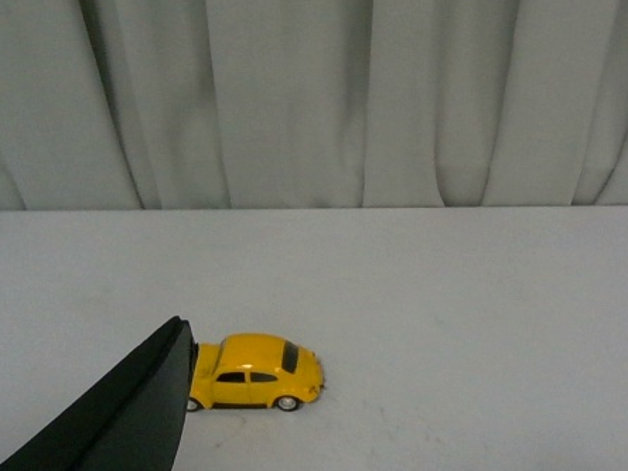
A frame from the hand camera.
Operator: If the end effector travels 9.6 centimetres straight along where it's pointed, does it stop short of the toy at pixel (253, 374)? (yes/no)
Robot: yes
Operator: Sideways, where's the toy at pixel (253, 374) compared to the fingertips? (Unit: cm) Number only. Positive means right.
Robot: -7.4
